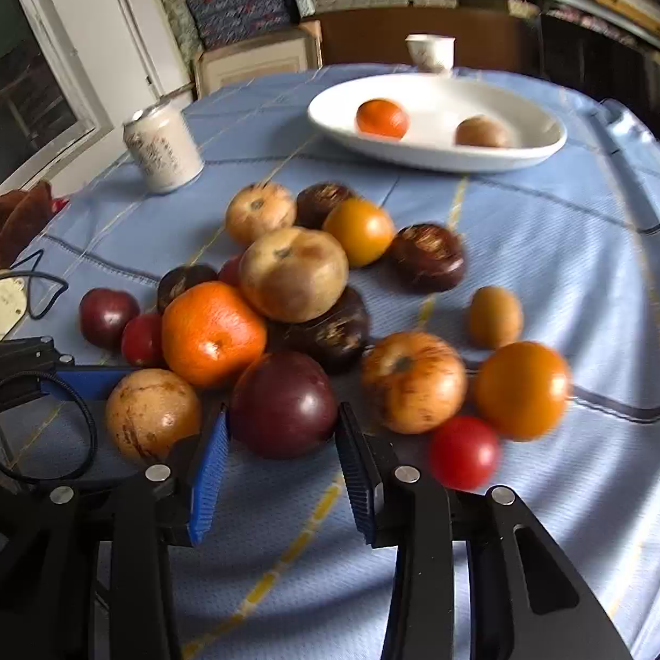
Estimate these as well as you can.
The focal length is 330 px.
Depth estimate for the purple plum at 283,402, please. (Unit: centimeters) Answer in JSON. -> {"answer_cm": 10.5}
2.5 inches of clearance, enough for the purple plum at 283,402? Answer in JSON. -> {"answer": true}
